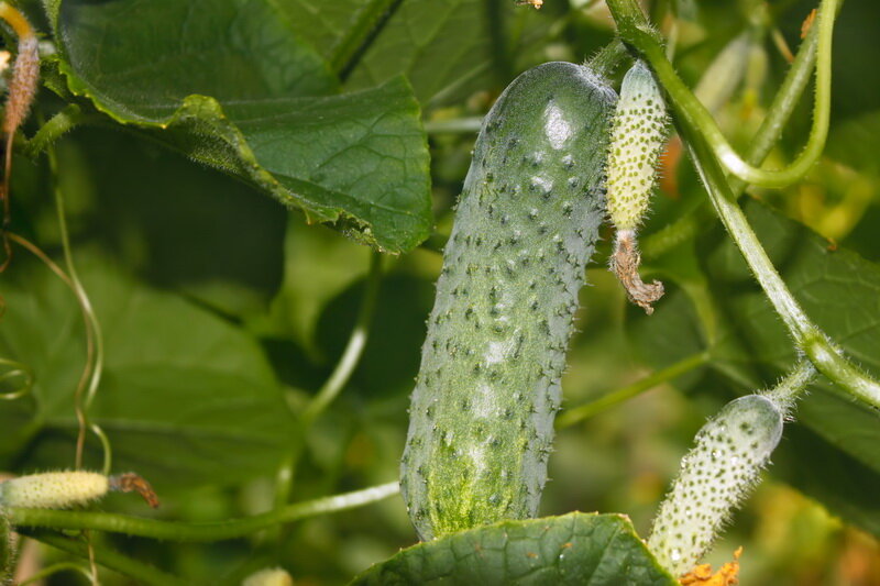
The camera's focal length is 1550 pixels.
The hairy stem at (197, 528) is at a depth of 37.4 centimeters.
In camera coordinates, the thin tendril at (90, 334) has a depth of 41.6 centimeters.
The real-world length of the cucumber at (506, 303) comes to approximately 10.6 centimeters.
